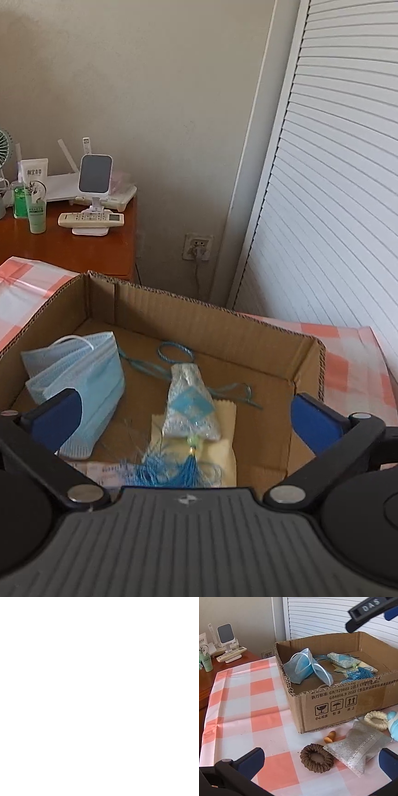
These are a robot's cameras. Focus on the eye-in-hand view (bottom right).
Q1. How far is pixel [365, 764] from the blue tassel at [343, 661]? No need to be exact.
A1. 24 cm

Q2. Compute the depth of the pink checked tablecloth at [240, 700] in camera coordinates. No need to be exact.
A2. 36 cm

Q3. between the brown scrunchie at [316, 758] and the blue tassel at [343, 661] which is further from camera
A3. the blue tassel

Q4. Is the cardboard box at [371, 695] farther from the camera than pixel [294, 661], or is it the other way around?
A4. pixel [294, 661]

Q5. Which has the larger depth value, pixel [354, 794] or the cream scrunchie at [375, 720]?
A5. the cream scrunchie at [375, 720]

